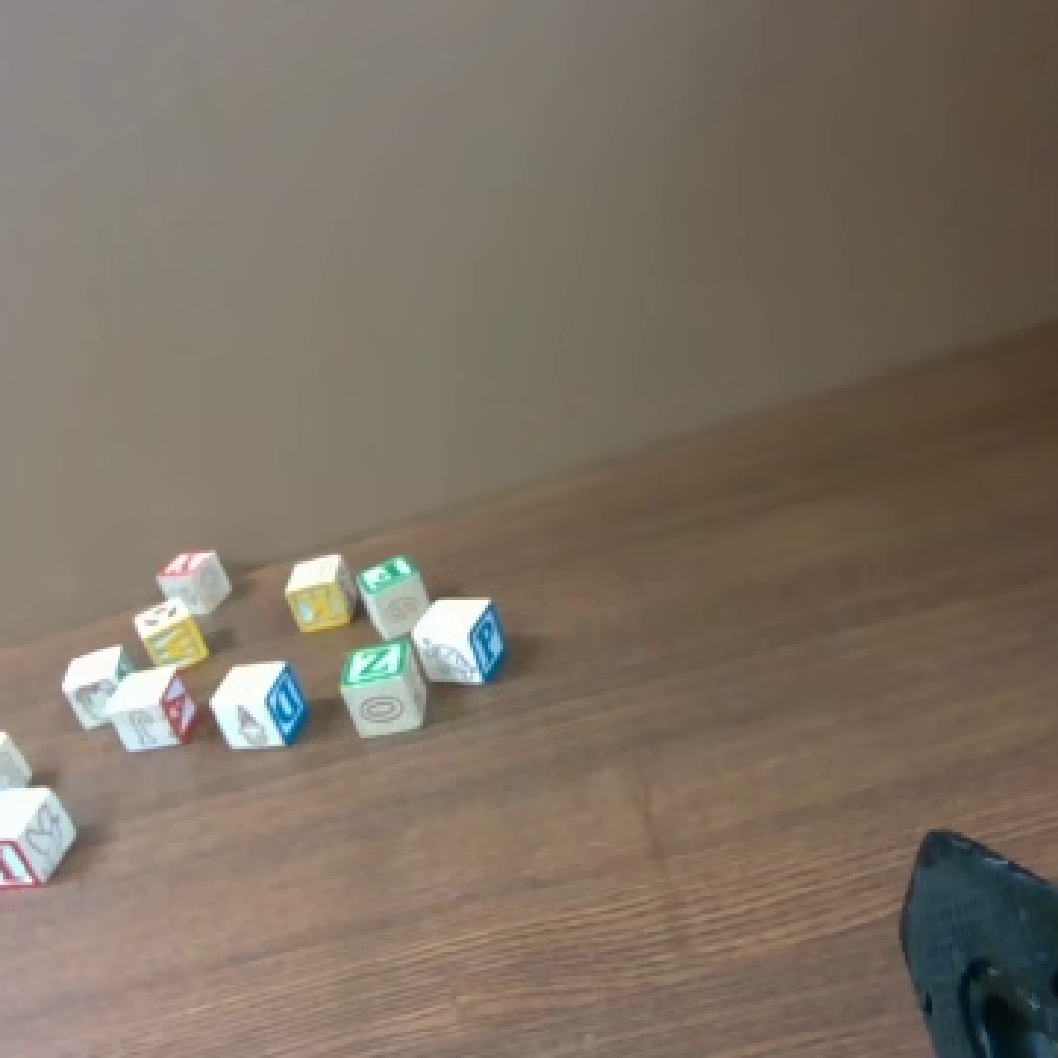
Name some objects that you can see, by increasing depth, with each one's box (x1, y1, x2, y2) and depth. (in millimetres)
green and white block: [341, 638, 426, 738], 424 mm
blue and white block: [411, 600, 508, 685], 438 mm
blue and white block: [209, 661, 309, 749], 440 mm
red and white block: [106, 664, 200, 752], 468 mm
green and white block: [359, 555, 432, 638], 501 mm
green and white block: [62, 644, 135, 729], 507 mm
yellow and white block: [285, 555, 359, 632], 531 mm
yellow and white block: [135, 600, 209, 667], 537 mm
red and white block: [156, 550, 232, 617], 596 mm

